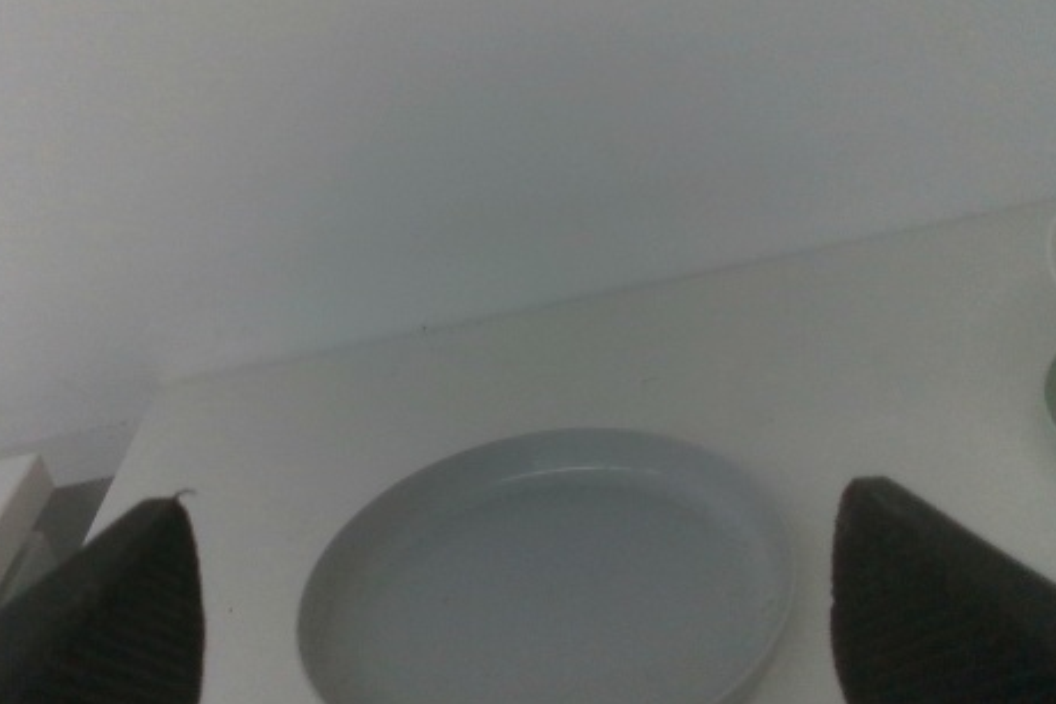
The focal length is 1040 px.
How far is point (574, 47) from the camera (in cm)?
59.2
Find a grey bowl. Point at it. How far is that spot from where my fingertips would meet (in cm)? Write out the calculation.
Where the fingertips would meet: at (517, 571), depth ≈ 11.9 cm
Grey bowl: at (541, 599), depth ≈ 40.5 cm
Ahead = object depth − fingertip depth = 40.5 − 11.9 = 28.6 cm
Right of the fingertips ≈ 1.9 cm
Down from the fingertips ≈ 8.5 cm
Straight-line distance = √(ahead² + right² + down²) = √(28.6² + 1.9² + 8.5²) = 29.9 cm
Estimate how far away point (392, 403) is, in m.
0.581
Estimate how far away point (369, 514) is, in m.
0.459
